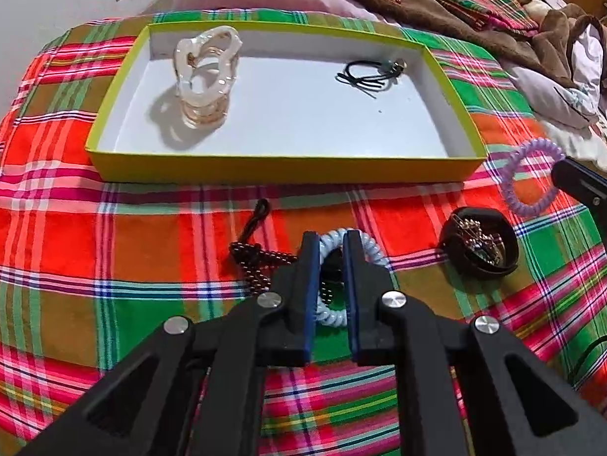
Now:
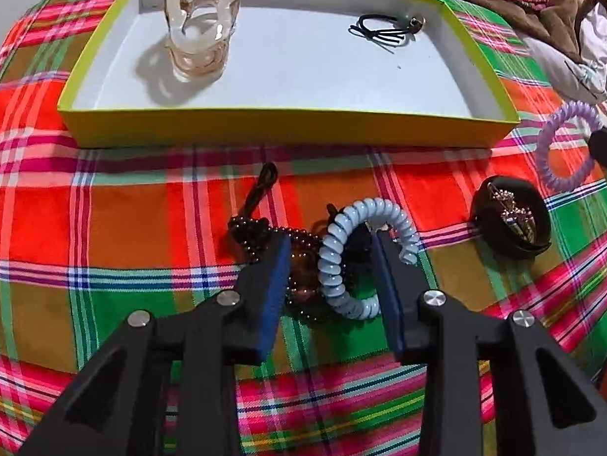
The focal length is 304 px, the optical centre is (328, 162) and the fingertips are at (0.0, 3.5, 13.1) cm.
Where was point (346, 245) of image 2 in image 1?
[323, 265]
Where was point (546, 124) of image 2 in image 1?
[509, 159]
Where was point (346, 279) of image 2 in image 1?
[324, 293]
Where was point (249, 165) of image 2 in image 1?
[246, 200]
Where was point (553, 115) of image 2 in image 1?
[517, 151]
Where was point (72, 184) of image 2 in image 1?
[97, 211]
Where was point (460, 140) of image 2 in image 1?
[431, 177]
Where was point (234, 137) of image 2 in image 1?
[234, 177]
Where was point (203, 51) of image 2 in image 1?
[208, 104]
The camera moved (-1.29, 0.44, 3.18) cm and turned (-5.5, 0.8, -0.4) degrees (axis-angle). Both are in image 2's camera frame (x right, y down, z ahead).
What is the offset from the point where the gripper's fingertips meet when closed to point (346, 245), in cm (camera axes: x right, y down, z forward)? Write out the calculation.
Match in image 1: (323, 265)
Lens distortion: small
Corrected for the turn = (323, 265) rotated by (5.5, -0.8, 0.4) degrees = (318, 233)
Parallax in x = 318 − 346 = -28 px
Pixels from centre = 318 − 328 = -10 px
Depth = (focal length × move right − pixels from centre × move ahead) / parallax = (304 × (-1.29) − (-10) × 3.18) / (-28) = (-392.16 − (-31.8)) / (-28) = -360.36 / (-28) = 12.9 cm
Right of the camera = (x − centre x) × depth / focal length = (346 − 328) × 12.9 / 304 = 0.8 cm
Down from the camera = (y − centre y) × depth / focal length = (245 − 162) × 12.9 / 304 = 3.5 cm
From the fingertips = (right, down, depth) − fingertips = (0.8, 3.5, 12.9) − (0.0, 3.5, 13.1) = (0.8, 0.0, -0.2) cm
Is that point where the fingertips would close? yes
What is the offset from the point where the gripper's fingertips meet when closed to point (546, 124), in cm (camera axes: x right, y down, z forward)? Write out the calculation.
Match in image 1: (509, 159)
Lens distortion: too large to triangulate
Depth by eye ≈ 13.1 cm
Right of the camera ≈ 11.6 cm
Down from the camera ≈ -2.0 cm
From the fingertips = (right, down, depth) − fingertips = (11.6, -2.0, 13.1) − (0.0, 3.5, 13.1) = (11.6, -5.5, 0.0) cm
Is that point where the fingertips would close? no
